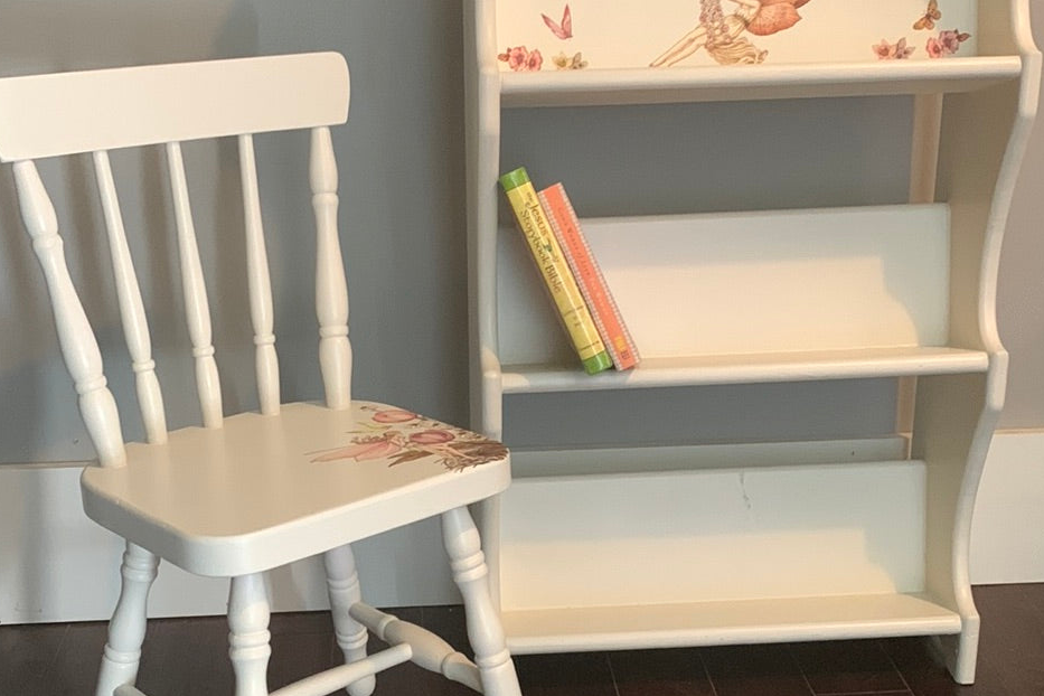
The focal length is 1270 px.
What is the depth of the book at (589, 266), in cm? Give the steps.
Edge pixels: (548, 186), (631, 370)
True size ≈ 22.6 cm
Size in pixels = √((631 − 548)² + (370 − 186)²) = 202 px
Depth = focal length × true size / size in pixels = 1270 × 22.6 / 202 = 142.1 cm
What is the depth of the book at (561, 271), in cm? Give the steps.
Edge pixels: (510, 171), (601, 373)
True size ≈ 24.6 cm
Size in pixels = √((601 − 510)² + (373 − 171)²) = 222 px
Depth = focal length × true size / size in pixels = 1270 × 24.6 / 222 = 140.7 cm
